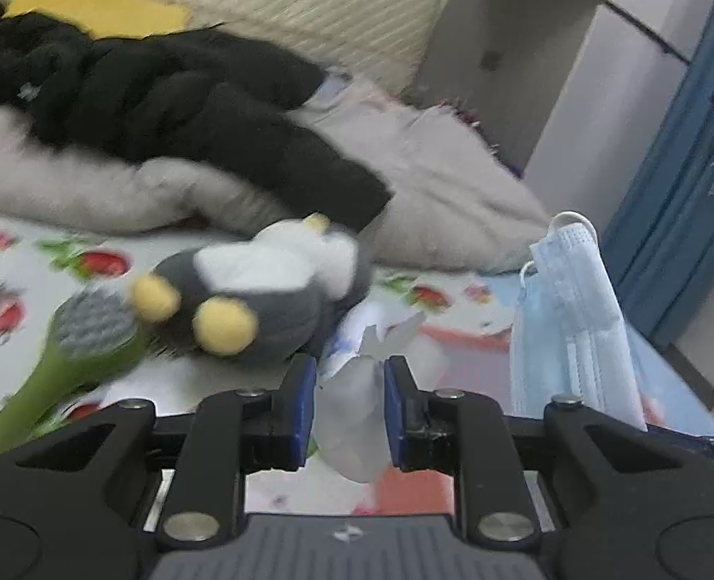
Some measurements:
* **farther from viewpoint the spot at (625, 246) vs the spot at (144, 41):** spot at (625, 246)
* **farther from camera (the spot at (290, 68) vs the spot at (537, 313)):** spot at (290, 68)
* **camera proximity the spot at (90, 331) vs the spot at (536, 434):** spot at (536, 434)
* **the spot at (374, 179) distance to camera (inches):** 30.4
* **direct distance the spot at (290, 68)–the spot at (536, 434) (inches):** 40.2
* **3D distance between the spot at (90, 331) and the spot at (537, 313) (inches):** 16.2
